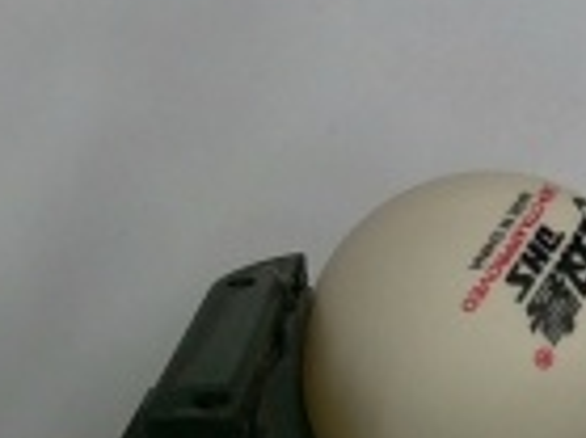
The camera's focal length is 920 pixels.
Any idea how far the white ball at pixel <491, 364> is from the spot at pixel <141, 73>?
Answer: 5.4 in
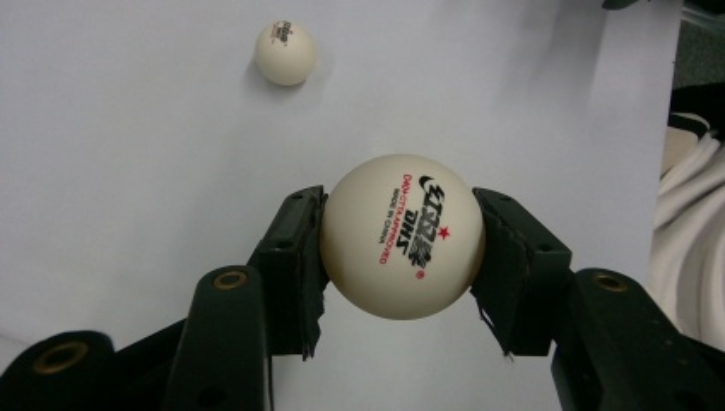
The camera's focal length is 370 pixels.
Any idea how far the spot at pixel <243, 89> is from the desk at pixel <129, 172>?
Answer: 3.7 in
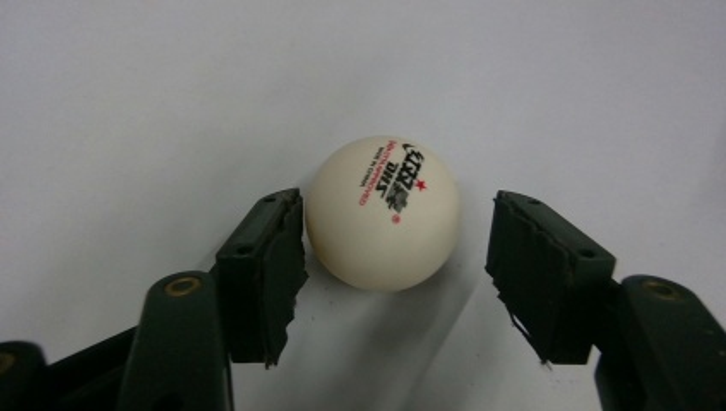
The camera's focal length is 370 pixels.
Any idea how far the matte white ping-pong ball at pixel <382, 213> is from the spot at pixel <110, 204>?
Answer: 3.4 in
